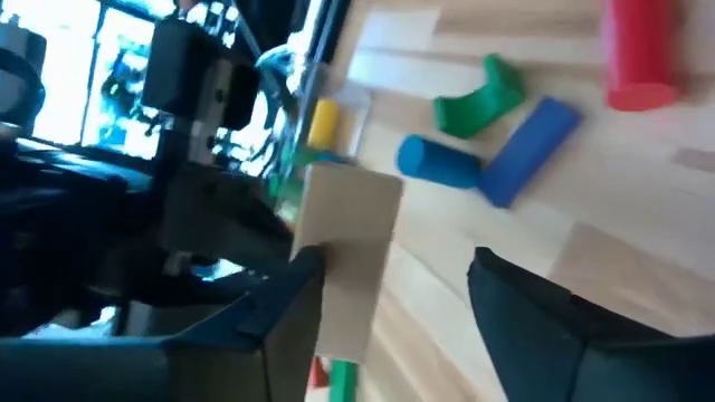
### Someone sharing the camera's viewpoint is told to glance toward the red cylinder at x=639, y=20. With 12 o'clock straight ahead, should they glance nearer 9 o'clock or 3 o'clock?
3 o'clock

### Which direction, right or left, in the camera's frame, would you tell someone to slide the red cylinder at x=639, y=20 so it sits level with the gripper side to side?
left

